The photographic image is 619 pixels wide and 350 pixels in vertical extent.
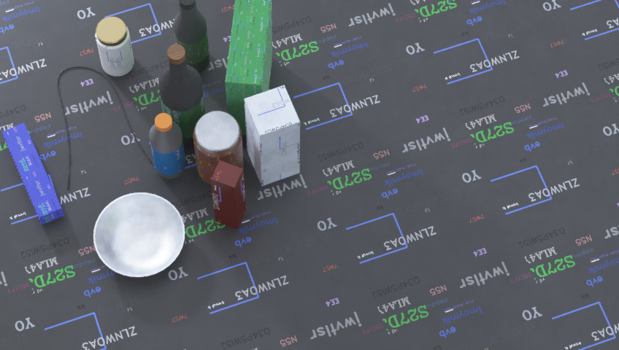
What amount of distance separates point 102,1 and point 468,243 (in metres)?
0.85

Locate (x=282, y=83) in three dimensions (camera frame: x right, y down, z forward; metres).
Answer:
(-0.051, -0.172, 3.094)

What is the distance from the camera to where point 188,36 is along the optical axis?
2.97 meters

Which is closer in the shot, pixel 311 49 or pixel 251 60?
pixel 251 60

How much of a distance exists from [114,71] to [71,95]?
3.74 inches

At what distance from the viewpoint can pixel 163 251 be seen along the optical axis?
2.95 metres

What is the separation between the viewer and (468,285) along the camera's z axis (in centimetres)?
293.2

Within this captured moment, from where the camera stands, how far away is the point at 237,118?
2.98 metres

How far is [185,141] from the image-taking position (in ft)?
9.88

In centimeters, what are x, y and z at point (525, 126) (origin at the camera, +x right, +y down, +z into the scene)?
(40.3, -9.0, 306.3)

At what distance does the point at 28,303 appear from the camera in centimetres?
290.9

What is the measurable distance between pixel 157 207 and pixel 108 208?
0.09 metres

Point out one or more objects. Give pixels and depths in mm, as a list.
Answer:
- box [248,55]: 2879 mm

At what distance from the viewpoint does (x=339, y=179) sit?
3015 mm

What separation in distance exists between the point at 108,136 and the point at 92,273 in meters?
0.27

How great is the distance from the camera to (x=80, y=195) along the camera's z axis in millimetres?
2995
